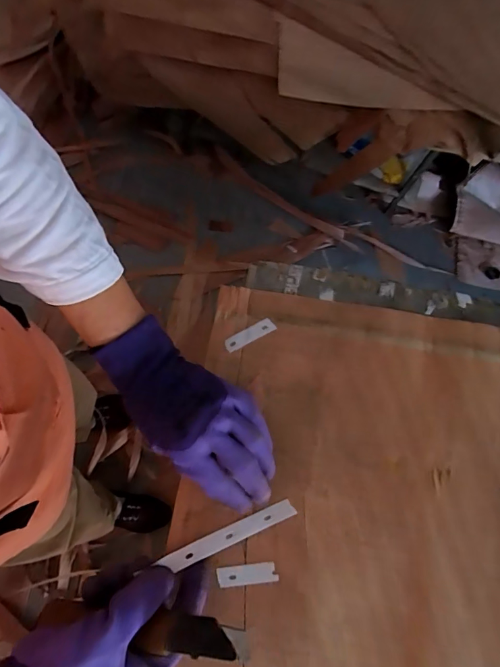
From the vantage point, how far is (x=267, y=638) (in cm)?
29.4

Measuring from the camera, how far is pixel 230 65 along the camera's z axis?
965 mm

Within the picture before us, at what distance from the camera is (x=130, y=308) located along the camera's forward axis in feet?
1.012

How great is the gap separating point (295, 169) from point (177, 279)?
551mm

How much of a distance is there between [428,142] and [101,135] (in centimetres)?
101.0

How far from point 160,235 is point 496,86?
1040 millimetres

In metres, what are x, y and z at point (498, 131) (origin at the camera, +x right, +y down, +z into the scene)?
(0.617, -0.499, 0.986)

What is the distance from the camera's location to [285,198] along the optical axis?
1479 millimetres

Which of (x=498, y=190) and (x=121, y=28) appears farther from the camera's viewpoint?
(x=498, y=190)

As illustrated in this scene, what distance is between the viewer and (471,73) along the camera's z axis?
992mm

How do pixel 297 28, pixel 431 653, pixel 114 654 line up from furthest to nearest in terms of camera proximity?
pixel 297 28 → pixel 431 653 → pixel 114 654

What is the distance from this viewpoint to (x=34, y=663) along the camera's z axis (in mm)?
228

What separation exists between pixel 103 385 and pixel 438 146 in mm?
1172

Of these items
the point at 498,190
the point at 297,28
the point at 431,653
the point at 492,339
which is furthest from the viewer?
the point at 498,190

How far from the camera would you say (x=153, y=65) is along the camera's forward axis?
101.2 cm

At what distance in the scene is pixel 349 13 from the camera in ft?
3.005

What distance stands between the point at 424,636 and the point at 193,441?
0.736 ft

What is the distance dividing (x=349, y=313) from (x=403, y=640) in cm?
25.8

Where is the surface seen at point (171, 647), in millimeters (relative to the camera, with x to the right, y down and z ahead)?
(-50, 200, 253)

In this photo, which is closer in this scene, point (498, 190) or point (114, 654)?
point (114, 654)

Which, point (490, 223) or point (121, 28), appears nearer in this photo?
point (121, 28)

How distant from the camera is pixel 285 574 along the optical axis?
0.307 meters

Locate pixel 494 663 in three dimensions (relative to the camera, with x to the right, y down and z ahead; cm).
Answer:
(17.8, 24.1, 29.0)
